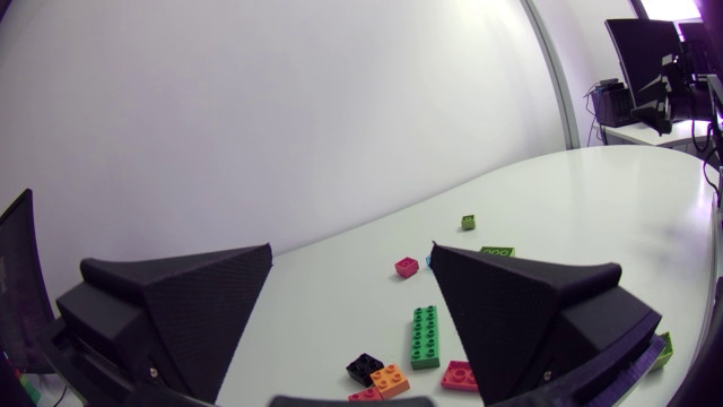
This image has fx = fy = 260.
### dist point x=207, y=169 to point x=281, y=50? Give it in meters.
Approx. 0.440 m

### Identify whichever of point x=281, y=50 and point x=312, y=323 lies farther from the camera.
Point x=281, y=50

### Find the distance between point x=312, y=323 and point x=349, y=143. Give it in meters.
Approx. 0.558 m

